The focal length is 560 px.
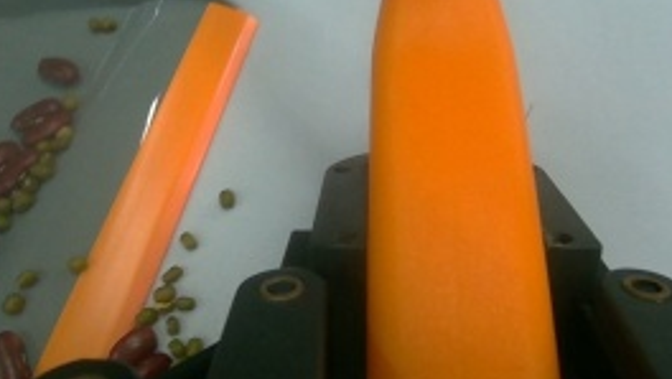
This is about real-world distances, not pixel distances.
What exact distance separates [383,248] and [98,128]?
127 mm

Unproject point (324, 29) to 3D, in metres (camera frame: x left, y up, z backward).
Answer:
(0.003, 0.052, -0.180)

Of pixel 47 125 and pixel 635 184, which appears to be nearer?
pixel 635 184

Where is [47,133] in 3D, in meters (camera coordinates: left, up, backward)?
(0.086, 0.017, -0.172)

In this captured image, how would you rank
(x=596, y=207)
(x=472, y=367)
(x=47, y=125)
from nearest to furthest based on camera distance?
1. (x=472, y=367)
2. (x=596, y=207)
3. (x=47, y=125)

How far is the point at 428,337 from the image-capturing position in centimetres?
6.8

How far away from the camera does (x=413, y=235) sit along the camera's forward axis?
0.243 ft

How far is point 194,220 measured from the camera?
0.512 feet

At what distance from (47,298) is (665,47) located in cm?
19.4

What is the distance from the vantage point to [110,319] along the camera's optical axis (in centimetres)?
14.5

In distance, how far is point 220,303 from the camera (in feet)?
0.48

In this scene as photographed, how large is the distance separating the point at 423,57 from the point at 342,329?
43 mm

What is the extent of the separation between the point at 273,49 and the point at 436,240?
0.12 m

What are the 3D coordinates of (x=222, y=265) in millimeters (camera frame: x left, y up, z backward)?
(30, -20, -150)

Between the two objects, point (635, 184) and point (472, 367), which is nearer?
point (472, 367)

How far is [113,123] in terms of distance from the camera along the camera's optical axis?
0.17 meters

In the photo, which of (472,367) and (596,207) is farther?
(596,207)

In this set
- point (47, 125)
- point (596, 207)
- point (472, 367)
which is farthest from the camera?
point (47, 125)

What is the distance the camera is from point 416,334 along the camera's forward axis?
68 mm

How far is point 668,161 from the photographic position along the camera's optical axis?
5.88 inches

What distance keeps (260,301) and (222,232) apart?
0.278ft

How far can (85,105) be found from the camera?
176mm

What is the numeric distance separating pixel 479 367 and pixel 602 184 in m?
0.10
